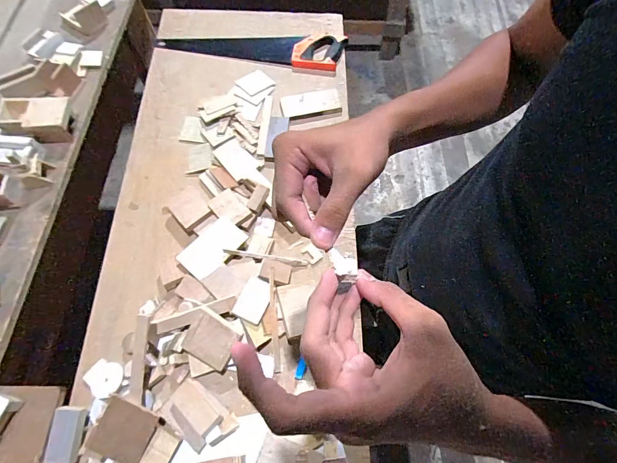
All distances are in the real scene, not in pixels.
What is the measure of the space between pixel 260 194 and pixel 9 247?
1.643ft

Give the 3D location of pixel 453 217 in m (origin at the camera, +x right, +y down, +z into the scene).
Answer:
(0.182, -0.018, 0.413)

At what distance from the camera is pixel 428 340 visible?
0.206m

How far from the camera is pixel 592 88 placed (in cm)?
28.6

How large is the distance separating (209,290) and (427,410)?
1.706 feet

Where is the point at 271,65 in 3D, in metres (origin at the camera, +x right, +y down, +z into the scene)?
(-0.097, -0.449, 0.927)

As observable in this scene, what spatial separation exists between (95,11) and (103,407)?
95.9cm

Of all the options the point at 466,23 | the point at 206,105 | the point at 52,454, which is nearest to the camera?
the point at 52,454

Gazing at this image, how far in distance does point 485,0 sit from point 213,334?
2.463m

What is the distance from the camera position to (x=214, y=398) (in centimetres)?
62.0

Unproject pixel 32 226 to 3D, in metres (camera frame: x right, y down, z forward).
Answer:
(-0.562, -0.010, 0.743)

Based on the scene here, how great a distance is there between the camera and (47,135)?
0.798 meters

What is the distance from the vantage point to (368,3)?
1656 millimetres

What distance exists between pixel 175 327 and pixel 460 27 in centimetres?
225.1

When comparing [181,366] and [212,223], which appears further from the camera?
[212,223]

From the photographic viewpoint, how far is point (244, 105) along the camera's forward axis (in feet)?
2.843

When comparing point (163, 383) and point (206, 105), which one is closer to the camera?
point (163, 383)

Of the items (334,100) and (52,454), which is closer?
(52,454)

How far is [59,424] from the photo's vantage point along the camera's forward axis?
2.020ft

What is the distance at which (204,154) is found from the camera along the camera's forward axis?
0.811 m

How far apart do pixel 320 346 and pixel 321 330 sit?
1.0 centimetres

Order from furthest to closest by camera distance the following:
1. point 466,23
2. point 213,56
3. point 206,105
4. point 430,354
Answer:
point 466,23 > point 213,56 > point 206,105 > point 430,354

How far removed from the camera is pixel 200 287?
26.39 inches
